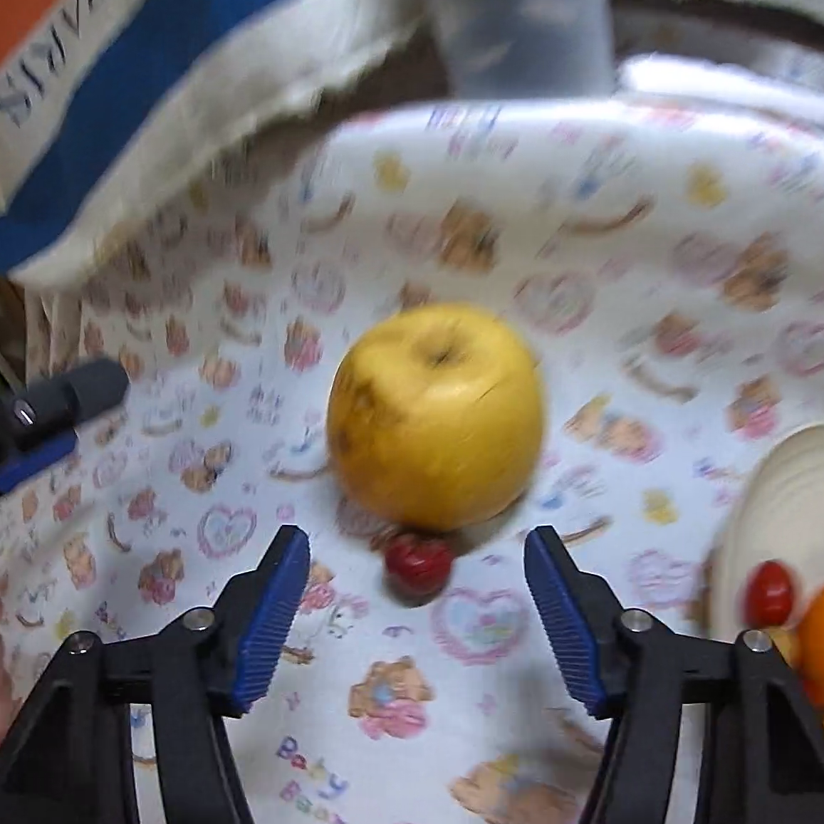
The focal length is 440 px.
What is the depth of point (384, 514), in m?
0.16
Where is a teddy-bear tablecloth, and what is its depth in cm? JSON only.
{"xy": [629, 310], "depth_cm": 17.8}
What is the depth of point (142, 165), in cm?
16.3
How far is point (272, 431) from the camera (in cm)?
24.7
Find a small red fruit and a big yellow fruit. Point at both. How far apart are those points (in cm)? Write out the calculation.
Small red fruit: pixel (417, 562), depth ≈ 15.3 cm
Big yellow fruit: pixel (435, 416), depth ≈ 13.9 cm
Gap in the image plane ≈ 5.3 cm
Depth gap = 15.3 - 13.9 = 1.4 cm
Distance = √(gap in the image plane² + depth gap²) = √(5.3² + 1.4²) = 5.5 cm
